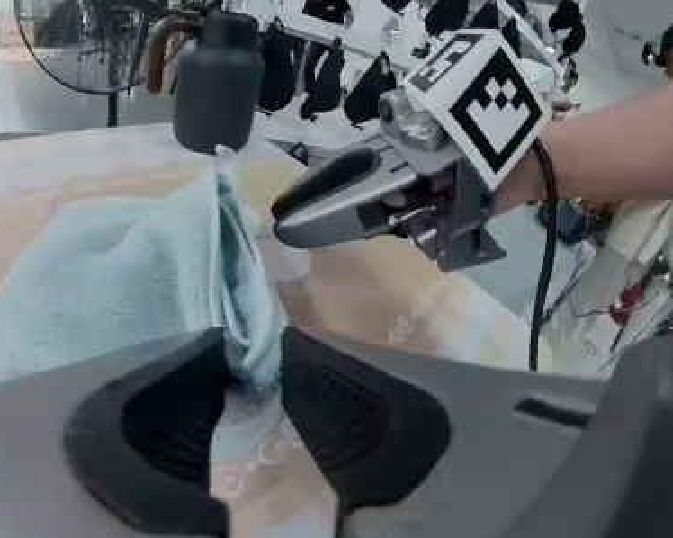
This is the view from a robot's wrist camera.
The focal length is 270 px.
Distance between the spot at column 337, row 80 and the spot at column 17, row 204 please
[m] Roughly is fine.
0.85 m.

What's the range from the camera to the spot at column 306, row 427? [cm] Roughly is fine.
10 cm.

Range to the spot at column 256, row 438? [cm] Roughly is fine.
15 cm.

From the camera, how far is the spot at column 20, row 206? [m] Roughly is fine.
0.15 m.

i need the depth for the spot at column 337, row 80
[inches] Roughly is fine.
28 in.

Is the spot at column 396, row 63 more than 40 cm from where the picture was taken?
Yep.

